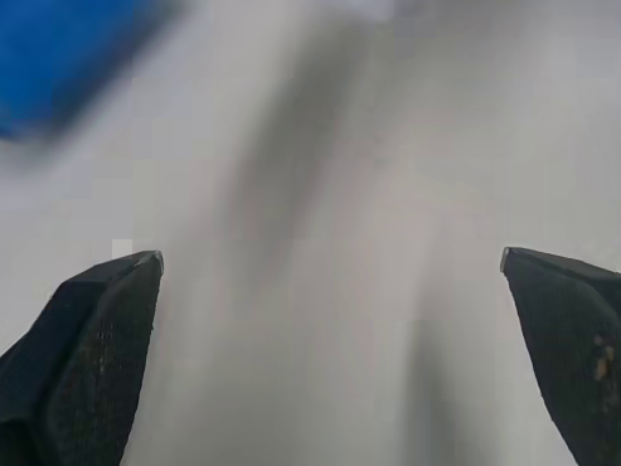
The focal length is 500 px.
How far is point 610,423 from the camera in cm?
6.9

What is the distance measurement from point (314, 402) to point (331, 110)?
0.113 meters

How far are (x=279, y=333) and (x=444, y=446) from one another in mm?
50

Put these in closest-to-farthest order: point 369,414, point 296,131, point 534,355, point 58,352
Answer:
1. point 58,352
2. point 534,355
3. point 369,414
4. point 296,131

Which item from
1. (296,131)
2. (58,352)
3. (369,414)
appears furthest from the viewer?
(296,131)

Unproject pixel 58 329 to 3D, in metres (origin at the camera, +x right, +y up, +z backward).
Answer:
(-0.033, -0.013, -0.064)

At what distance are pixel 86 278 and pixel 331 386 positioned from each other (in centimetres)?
7.3

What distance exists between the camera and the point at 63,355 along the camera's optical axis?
6.2 centimetres

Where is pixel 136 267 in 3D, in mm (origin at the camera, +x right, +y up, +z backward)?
(-31, -6, -87)

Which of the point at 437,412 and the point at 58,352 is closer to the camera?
the point at 58,352

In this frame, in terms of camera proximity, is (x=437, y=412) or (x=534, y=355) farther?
(x=437, y=412)

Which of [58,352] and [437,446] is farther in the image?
[437,446]

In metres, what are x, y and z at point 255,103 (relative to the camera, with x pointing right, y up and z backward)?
(-0.022, 0.050, -0.191)

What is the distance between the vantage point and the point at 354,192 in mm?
170

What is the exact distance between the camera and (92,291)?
0.234 feet

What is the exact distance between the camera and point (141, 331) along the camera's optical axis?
0.088 m

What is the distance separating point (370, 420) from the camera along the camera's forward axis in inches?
4.91

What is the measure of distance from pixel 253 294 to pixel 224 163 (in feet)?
0.176

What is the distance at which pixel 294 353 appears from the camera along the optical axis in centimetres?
13.2

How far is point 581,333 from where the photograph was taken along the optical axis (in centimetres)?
7.6

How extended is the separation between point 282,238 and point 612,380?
0.333 ft

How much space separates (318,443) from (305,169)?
0.091m

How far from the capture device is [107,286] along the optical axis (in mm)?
73
